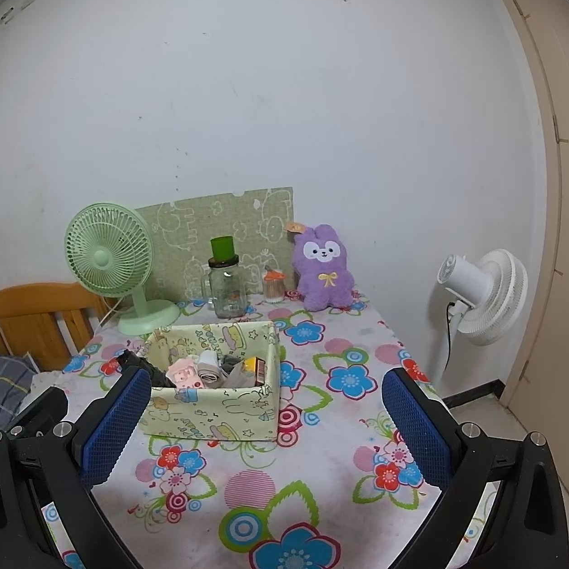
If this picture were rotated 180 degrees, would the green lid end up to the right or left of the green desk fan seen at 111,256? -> left
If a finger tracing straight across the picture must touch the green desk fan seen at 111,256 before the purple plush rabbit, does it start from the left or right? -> left
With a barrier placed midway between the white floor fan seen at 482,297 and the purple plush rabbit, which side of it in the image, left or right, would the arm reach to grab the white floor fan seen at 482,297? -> right
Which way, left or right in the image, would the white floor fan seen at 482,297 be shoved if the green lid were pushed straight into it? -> right
